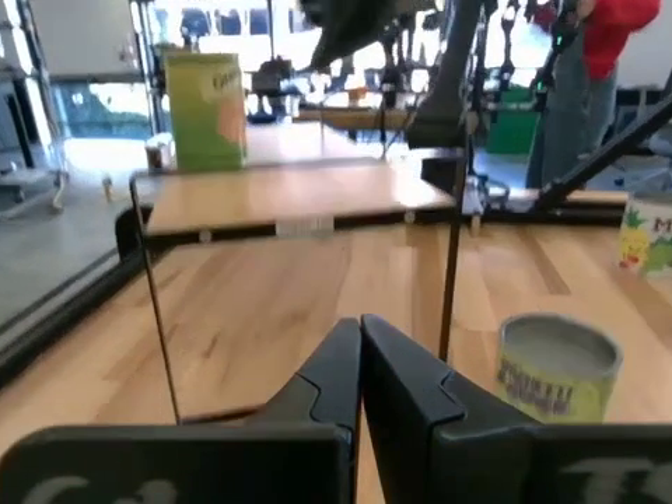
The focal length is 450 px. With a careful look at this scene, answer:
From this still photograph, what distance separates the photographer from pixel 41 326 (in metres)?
0.40

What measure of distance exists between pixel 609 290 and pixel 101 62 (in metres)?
4.44

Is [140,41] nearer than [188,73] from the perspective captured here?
No

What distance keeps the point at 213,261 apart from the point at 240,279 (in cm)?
6.6

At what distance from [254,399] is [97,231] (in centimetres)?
315.7

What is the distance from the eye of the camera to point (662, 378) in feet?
1.19

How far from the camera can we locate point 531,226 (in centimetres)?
67.2

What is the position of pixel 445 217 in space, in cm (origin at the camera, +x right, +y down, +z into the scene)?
(7.1, -2.2, 30.1)

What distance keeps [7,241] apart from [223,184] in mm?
3325

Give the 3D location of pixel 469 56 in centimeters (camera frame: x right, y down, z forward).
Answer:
(19.2, -28.2, 66.5)

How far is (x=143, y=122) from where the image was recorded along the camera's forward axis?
160.33 inches

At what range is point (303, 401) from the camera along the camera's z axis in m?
0.07

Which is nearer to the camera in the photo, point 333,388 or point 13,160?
point 333,388

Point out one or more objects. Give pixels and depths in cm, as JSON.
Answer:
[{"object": "can", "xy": [559, 367], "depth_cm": 25.7}]

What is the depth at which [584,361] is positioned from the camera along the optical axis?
259mm

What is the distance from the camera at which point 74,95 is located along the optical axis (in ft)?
12.98

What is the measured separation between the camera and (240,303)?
18.53 inches
